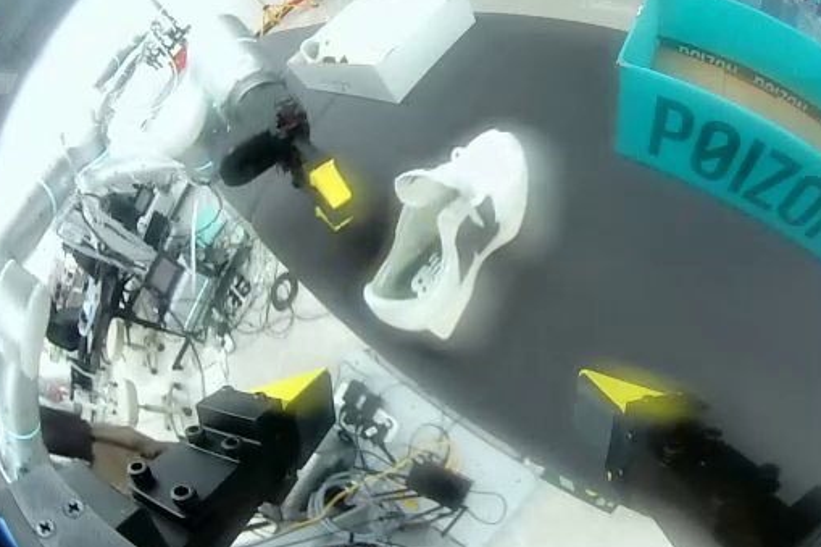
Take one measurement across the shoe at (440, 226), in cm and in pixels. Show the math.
Real size ≈ 12.8 cm
Edge pixels: (400, 215), (503, 244)
Apparent size = √((503 - 400)² + (244 - 215)²) = 107 px
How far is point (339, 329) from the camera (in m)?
1.365
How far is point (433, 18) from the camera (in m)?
0.555
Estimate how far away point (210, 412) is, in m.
0.068
